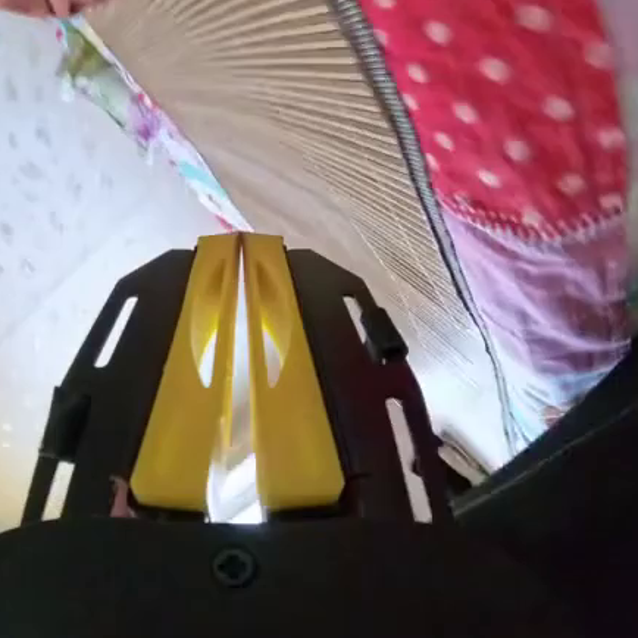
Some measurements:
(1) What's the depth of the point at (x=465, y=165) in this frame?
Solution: roughly 12.5 cm
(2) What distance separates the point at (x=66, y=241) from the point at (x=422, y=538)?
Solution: roughly 150.3 cm
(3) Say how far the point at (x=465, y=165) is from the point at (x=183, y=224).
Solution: roughly 143.7 cm
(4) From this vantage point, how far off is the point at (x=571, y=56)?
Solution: roughly 7.5 cm
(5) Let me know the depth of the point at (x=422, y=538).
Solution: roughly 5.6 cm
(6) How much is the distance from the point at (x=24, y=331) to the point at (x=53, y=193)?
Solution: roughly 56.8 cm
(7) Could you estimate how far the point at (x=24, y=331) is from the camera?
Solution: roughly 131.7 cm
